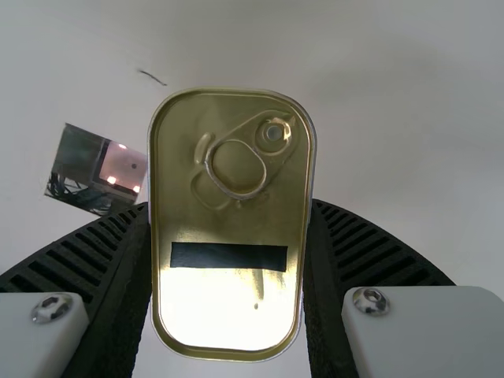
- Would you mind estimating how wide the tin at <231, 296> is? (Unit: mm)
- 53 mm
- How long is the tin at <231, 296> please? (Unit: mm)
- 94 mm
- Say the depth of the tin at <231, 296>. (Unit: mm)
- 107 mm
